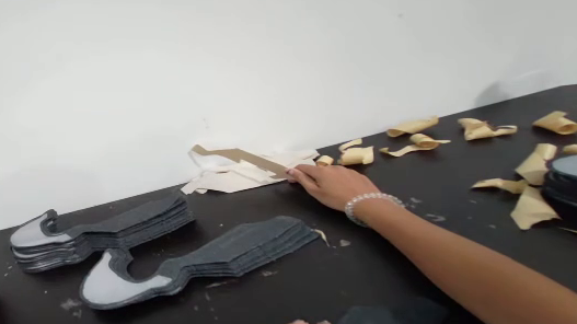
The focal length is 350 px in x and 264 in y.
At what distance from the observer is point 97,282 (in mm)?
390

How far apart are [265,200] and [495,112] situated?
47.7 centimetres

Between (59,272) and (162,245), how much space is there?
17.5 centimetres

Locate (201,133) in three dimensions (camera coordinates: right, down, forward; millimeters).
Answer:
(-144, -68, 645)

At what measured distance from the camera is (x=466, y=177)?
2.111 feet

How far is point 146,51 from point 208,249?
443mm

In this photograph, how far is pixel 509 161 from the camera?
67.9 centimetres

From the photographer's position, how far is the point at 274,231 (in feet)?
1.61

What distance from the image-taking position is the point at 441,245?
0.41m

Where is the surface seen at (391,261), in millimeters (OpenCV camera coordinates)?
(97, 142, 476)

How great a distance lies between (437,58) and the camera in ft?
2.62

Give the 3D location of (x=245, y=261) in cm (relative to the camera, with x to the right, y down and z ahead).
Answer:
(-4.8, 15.7, 44.8)

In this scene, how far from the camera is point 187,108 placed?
0.62 meters

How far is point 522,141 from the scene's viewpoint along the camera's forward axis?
2.394 ft

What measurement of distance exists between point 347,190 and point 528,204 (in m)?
0.16

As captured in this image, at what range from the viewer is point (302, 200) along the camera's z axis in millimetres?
607

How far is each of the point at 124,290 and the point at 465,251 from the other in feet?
1.06

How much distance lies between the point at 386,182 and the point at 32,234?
1.816 ft

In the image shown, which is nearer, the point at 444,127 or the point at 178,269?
the point at 178,269
